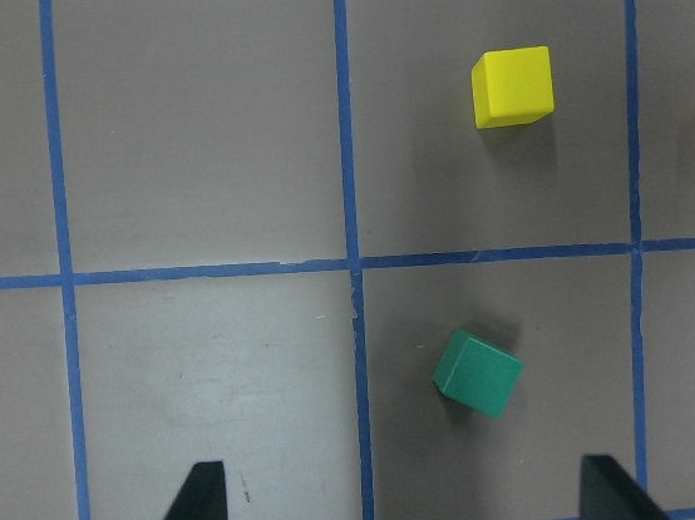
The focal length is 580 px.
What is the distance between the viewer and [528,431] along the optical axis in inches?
19.66

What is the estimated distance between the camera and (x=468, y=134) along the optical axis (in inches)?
19.19

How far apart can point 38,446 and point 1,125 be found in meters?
0.268

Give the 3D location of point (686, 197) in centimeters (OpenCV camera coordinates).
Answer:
(29.0, -5.4, 49.5)

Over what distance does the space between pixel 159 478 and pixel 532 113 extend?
425mm

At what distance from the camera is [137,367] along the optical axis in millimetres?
489

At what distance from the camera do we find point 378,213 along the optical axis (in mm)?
488

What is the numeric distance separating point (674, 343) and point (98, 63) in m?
0.539

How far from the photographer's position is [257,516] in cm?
49.6

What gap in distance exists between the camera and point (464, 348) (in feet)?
1.461

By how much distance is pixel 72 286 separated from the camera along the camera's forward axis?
48.4 cm

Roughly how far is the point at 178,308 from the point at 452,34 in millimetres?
323

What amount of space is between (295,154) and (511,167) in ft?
0.595

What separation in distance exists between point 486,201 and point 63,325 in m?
0.368

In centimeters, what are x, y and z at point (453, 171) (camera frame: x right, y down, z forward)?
(8.9, -7.5, 48.8)

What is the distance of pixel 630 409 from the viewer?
0.501 m

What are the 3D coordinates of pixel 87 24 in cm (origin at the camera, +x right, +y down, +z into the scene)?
(-21.2, -19.2, 47.5)

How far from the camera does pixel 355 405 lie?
49.5cm
